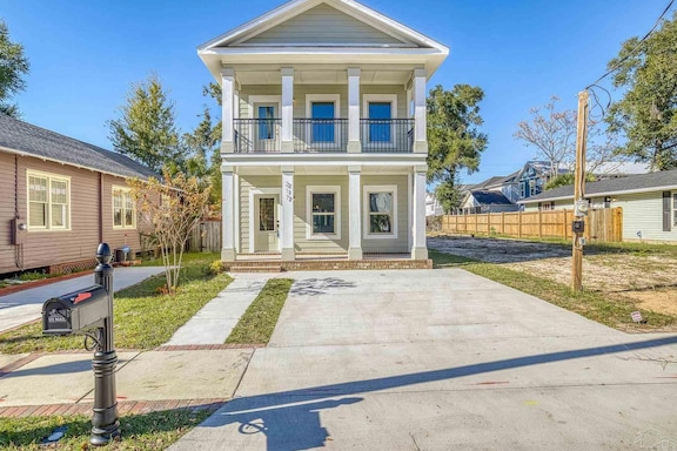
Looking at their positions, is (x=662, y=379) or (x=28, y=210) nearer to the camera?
(x=662, y=379)

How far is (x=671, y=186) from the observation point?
59.6 feet

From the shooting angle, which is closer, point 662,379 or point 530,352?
point 662,379

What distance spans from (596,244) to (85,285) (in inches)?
879

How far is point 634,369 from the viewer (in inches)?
164

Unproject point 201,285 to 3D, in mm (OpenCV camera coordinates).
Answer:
(-3273, 1436, 8738)

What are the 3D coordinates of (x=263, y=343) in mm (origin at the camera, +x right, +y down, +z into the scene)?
(-1017, 1593, 5011)

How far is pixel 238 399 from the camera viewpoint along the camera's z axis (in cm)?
341

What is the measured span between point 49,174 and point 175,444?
11.4m

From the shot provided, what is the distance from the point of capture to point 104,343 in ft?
8.98

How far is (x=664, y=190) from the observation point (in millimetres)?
18865

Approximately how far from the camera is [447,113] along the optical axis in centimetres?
3700

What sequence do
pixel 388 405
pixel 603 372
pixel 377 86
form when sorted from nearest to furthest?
pixel 388 405 → pixel 603 372 → pixel 377 86

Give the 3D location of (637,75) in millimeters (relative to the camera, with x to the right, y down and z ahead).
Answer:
(22543, -11351, 28676)

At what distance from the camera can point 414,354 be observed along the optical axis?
4.66 meters

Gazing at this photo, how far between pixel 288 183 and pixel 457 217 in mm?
27402

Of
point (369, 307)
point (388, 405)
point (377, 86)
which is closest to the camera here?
point (388, 405)

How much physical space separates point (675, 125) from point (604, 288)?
2638cm

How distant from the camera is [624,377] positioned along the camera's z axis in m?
3.96

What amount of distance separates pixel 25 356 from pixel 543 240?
25.0 metres

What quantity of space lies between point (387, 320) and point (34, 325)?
5.55 m

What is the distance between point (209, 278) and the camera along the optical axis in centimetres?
976

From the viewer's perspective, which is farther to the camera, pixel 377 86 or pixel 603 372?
pixel 377 86
